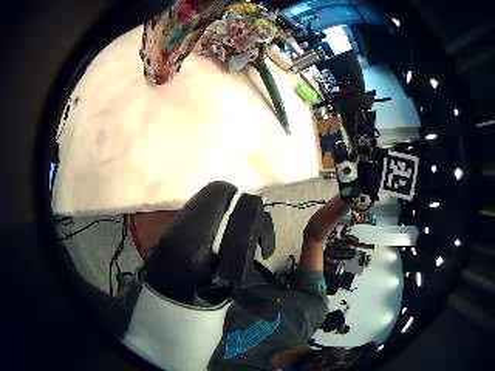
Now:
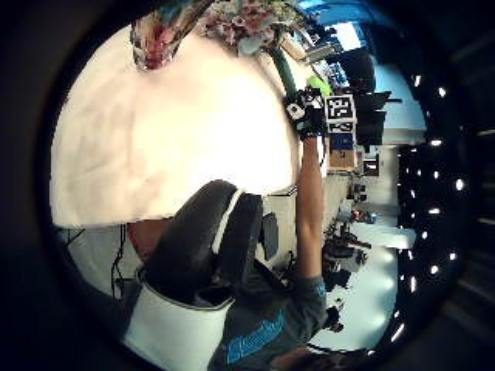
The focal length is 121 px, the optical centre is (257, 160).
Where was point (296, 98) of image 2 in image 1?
moved
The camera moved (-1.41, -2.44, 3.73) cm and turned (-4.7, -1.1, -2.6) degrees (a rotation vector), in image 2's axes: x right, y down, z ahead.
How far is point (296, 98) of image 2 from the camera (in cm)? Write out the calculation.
Same point in image 1: it moved, so can't triangulate
Estimated depth ~ 31.2 cm
